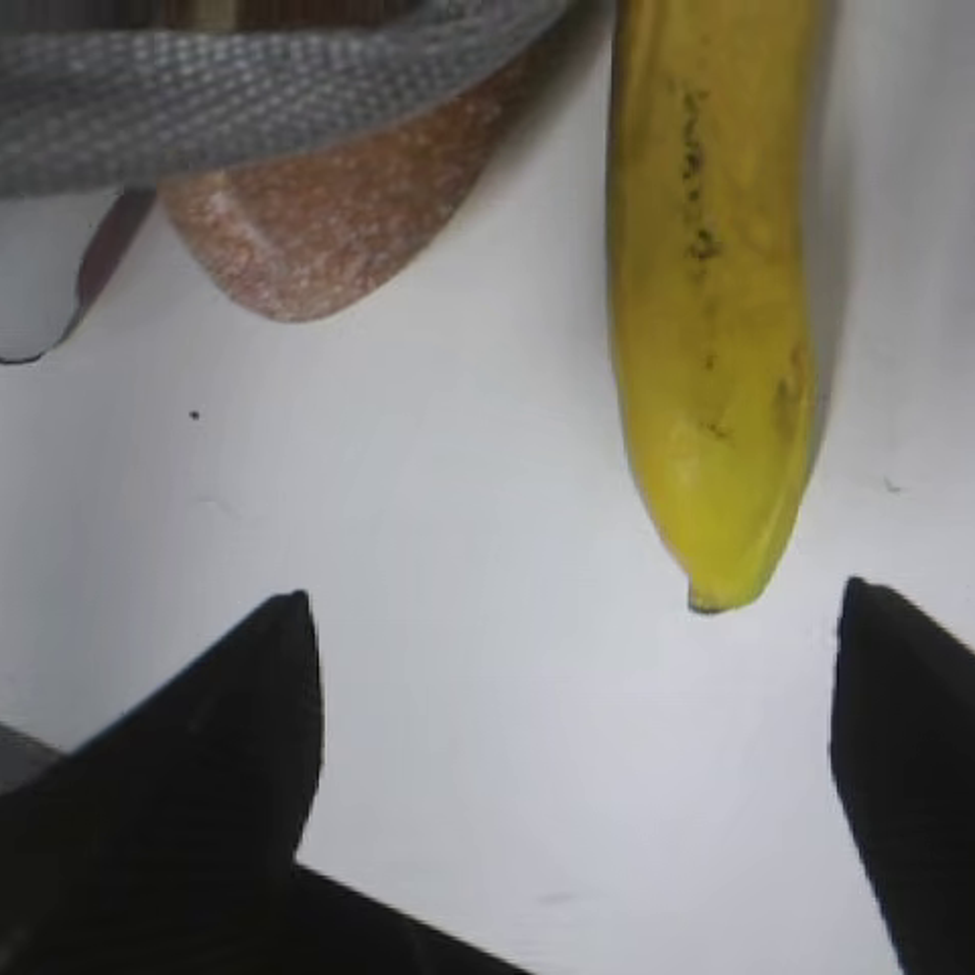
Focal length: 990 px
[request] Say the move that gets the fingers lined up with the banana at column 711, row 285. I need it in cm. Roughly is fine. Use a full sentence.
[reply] To center the banana at column 711, row 285 on the tool axis, the gripper moves 3 cm right and 3 cm up.
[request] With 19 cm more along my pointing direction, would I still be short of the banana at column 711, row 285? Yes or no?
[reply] No
